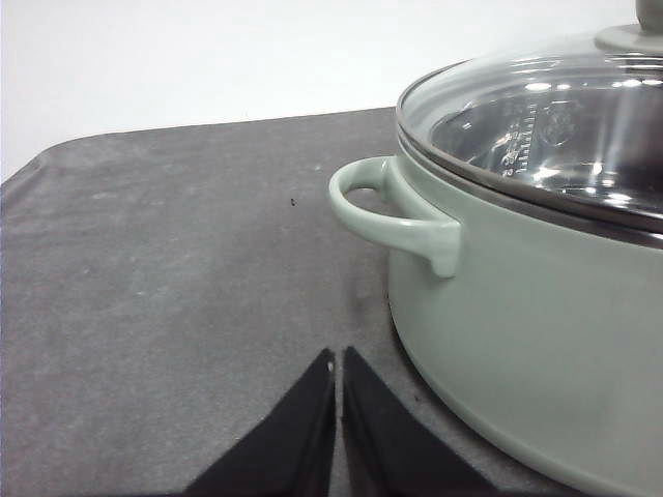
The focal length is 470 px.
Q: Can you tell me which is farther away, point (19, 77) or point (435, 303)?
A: Point (19, 77).
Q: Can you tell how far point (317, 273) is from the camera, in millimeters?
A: Approximately 369 mm.
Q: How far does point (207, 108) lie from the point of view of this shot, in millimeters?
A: Approximately 694 mm.
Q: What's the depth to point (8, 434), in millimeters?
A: Approximately 261 mm.
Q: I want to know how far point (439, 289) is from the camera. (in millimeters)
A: Approximately 198 mm.
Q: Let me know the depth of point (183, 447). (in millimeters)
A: Approximately 247 mm.
